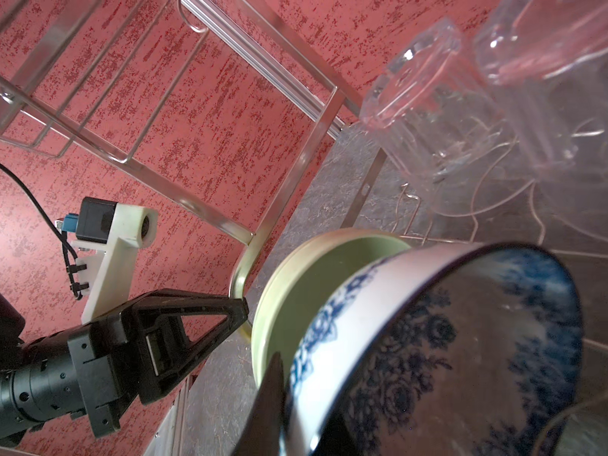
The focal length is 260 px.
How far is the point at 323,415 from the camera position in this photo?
6.0 cm

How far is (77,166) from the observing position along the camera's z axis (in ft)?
1.70

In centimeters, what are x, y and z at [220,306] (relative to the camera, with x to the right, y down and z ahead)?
(-6.8, 5.8, 20.4)

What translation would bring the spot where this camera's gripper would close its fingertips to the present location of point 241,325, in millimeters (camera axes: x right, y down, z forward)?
(-46, 26, 114)

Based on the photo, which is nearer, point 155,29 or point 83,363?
point 83,363

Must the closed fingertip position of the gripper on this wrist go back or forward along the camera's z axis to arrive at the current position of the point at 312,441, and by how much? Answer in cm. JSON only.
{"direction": "back", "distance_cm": 3.6}

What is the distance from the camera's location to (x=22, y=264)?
1.668ft

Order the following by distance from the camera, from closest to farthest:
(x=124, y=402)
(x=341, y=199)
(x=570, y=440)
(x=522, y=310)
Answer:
(x=522, y=310), (x=570, y=440), (x=124, y=402), (x=341, y=199)

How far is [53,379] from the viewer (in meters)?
0.17

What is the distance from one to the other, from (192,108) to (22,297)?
0.53 m

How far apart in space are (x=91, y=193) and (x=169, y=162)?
0.562 feet

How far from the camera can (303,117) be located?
679 millimetres

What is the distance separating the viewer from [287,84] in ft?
2.06

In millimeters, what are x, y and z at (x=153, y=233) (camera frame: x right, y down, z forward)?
(-131, 4, 216)

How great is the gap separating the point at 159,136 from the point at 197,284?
13.52 inches

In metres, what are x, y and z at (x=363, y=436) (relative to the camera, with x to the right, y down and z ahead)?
(0.023, 0.077, 0.105)

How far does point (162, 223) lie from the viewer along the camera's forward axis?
1.945ft

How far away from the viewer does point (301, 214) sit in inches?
23.06

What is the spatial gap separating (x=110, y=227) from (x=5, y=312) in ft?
0.28

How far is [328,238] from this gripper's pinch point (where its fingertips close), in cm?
6.2

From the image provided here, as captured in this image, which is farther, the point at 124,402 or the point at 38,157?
the point at 38,157

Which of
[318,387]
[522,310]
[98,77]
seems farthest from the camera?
[98,77]

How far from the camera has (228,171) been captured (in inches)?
24.84

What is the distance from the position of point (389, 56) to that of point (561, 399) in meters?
0.44

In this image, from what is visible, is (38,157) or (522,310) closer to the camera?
(522,310)

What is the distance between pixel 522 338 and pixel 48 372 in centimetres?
27.8

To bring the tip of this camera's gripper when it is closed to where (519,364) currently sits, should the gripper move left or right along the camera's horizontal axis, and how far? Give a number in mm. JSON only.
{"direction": "right", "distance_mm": 98}
